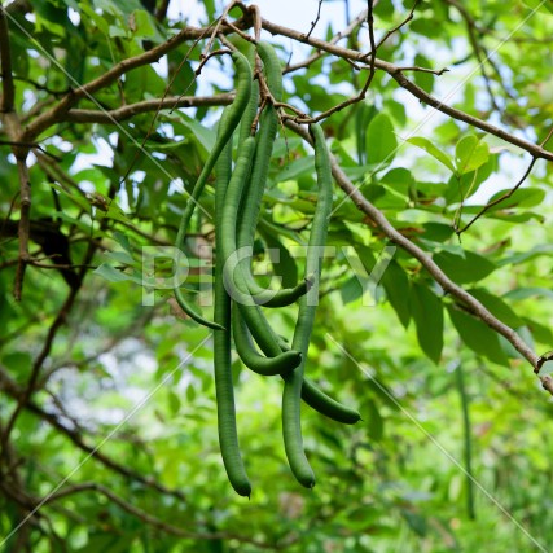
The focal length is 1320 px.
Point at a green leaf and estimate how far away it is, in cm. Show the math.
Pixel: (391, 284)
Endpoints: (365, 248), (409, 325)
Size in the image = sqrt((409 - 365)**2 + (325 - 248)**2) = 89 px
True size ~ 10.7 cm
Distance = focal length * true size / size in the image = 1320 * 10.7 / 89 = 158.7 cm
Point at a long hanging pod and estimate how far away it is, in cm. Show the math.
Pixel: (224, 345)
Endpoints: (224, 112), (240, 492)
Size in the image = sqrt((240 - 224)**2 + (492 - 112)**2) = 380 px
True size ~ 32.0 cm
Distance = focal length * true size / size in the image = 1320 * 32.0 / 380 = 111.2 cm
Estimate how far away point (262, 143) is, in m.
1.176
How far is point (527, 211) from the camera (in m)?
1.625
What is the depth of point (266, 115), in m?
1.191
